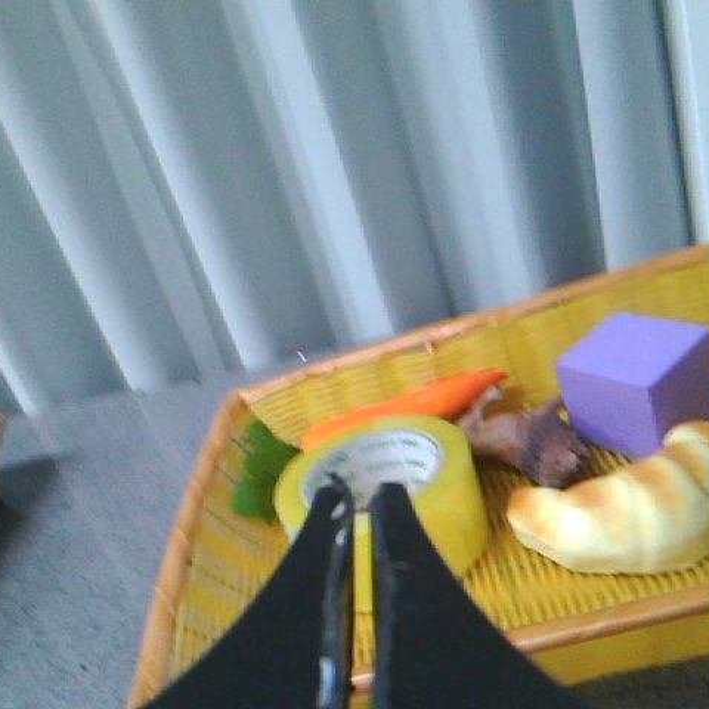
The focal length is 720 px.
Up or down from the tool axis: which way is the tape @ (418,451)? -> Move down.
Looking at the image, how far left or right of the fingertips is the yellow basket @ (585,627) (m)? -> 0.080 m right or so.
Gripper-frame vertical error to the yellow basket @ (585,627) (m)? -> You'd move 0.107 m down.
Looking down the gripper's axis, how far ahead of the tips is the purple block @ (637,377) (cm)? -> 25.0 cm along the approach axis.
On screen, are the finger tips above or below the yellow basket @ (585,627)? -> The finger tips appear above the yellow basket @ (585,627) in the photo.
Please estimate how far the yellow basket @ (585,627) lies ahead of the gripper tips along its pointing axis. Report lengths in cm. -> 9.6 cm more.
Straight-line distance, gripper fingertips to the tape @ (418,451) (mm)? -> Something like 308 mm.
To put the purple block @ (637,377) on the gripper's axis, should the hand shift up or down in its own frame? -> You'd move down.
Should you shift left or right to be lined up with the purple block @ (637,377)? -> For the purple block @ (637,377), it's right.
